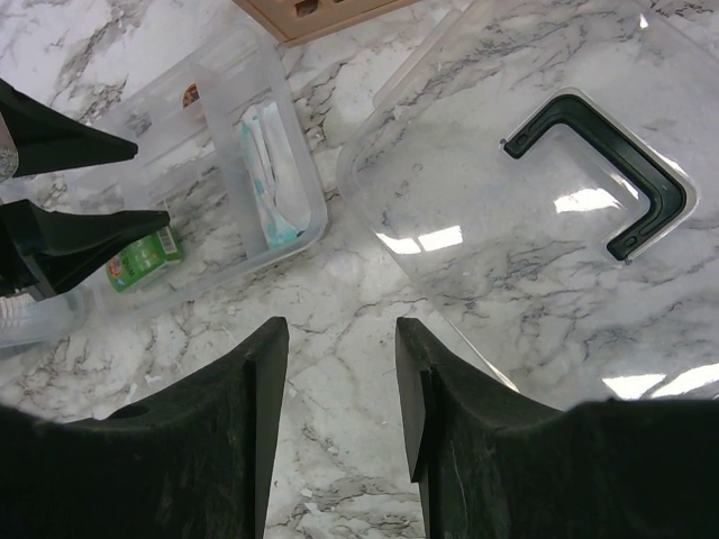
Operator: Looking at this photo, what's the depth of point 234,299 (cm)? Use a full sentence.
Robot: The camera sees point 234,299 at a depth of 31.6 centimetres.
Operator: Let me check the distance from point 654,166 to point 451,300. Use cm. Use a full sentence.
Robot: The vector from point 654,166 to point 451,300 has a length of 11.9 centimetres.
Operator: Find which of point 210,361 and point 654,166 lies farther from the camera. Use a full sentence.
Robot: Between point 210,361 and point 654,166, the more distant from the lens is point 210,361.
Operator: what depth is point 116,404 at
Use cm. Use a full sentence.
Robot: From where the picture was taken, point 116,404 is about 36.5 centimetres away.
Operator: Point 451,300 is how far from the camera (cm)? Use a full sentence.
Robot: Point 451,300 sits 25.6 centimetres from the camera.
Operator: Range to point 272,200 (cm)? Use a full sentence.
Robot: The camera sees point 272,200 at a depth of 30.3 centimetres.
